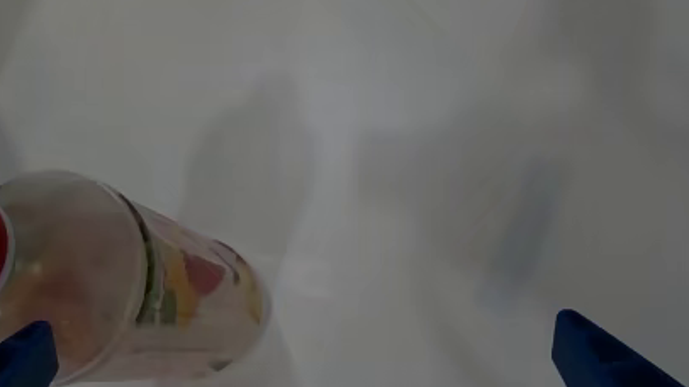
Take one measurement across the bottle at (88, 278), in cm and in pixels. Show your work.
Real size ≈ 6.2 cm
Endpoints: (88, 179), (88, 381)
Size in the image = 381 − 179 = 202 px
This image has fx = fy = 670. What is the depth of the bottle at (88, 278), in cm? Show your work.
Depth = focal length × real size ÷ size in the image = 670 × 6.2 ÷ 202 = 20.6 cm
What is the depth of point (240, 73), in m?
0.383
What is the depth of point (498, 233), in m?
0.327
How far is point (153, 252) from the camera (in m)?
0.218
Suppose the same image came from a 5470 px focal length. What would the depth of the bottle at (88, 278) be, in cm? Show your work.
Depth = focal length × real size ÷ size in the image = 5470 × 6.2 ÷ 202 = 167.9 cm
